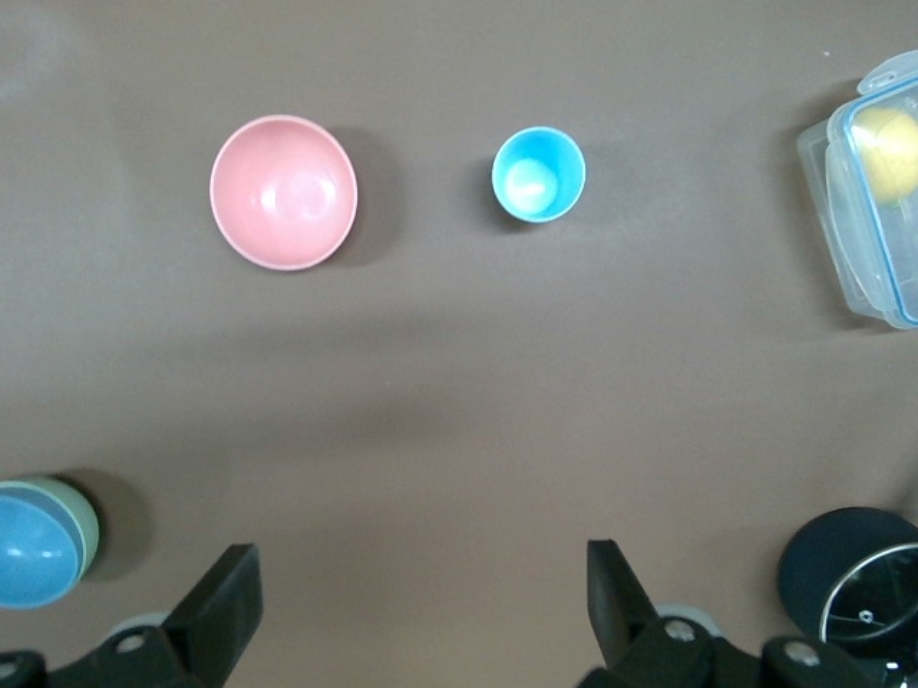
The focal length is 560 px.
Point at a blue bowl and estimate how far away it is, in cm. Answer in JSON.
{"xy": [29, 552], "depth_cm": 57.6}
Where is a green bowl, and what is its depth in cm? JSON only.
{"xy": [89, 522], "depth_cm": 58.5}
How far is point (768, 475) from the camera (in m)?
0.574
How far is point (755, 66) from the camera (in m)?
0.509
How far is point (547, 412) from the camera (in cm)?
57.2
